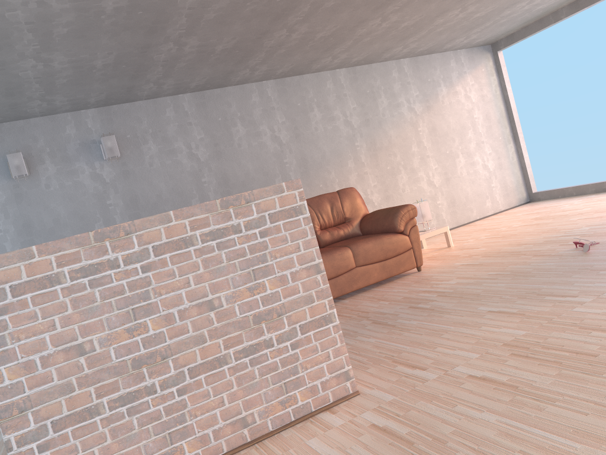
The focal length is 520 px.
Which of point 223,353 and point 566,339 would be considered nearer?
point 223,353

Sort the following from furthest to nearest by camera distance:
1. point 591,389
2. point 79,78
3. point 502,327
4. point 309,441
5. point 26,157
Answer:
point 26,157
point 79,78
point 502,327
point 309,441
point 591,389

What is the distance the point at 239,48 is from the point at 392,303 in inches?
107

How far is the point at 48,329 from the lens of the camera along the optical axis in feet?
6.43

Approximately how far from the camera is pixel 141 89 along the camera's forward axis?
17.4 ft

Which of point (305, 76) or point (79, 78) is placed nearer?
point (79, 78)

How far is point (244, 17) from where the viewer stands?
4.15m

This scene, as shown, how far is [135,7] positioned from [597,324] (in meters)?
3.31

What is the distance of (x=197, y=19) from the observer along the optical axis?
3934 millimetres

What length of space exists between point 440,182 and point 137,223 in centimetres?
590

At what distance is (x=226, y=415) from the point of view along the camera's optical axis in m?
2.22

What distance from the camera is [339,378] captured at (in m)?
2.45

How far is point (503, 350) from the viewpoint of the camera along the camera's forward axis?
2535mm

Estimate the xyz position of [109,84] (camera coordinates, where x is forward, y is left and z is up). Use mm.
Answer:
(4891, 1801, 1332)

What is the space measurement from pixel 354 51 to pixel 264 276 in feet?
14.7

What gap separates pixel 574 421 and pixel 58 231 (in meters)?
4.95

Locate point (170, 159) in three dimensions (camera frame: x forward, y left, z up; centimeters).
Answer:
(583, 148, 75)

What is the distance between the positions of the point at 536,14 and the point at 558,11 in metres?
0.34

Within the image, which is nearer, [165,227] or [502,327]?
[165,227]

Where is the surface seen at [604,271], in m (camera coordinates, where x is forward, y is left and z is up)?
(3.39, -1.95, -0.28)

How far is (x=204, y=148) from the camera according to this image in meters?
6.00

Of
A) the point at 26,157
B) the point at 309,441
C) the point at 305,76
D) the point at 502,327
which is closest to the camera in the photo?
the point at 309,441

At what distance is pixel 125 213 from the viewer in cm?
560
